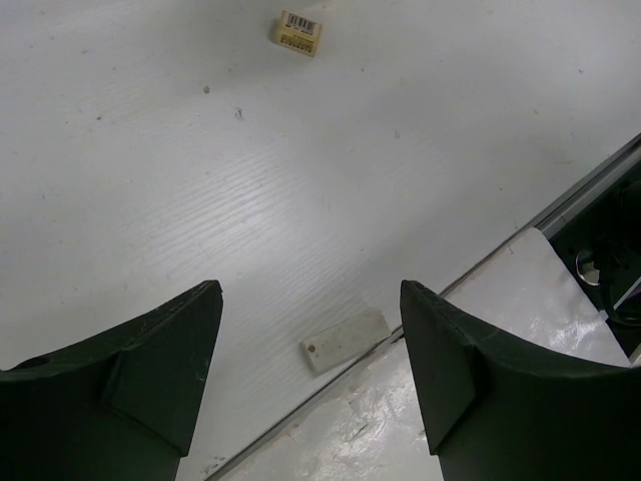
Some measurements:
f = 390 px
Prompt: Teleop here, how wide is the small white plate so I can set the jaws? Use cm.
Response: approximately 2.3 centimetres

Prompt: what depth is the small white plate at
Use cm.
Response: approximately 23.8 centimetres

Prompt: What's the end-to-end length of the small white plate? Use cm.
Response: approximately 5.6 centimetres

